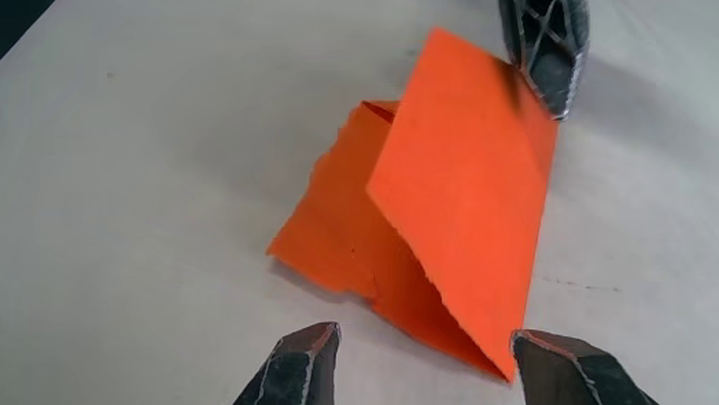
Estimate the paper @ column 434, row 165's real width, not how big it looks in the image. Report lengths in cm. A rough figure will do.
7 centimetres or so.

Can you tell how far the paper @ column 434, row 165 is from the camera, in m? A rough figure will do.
Maybe 0.15 metres.

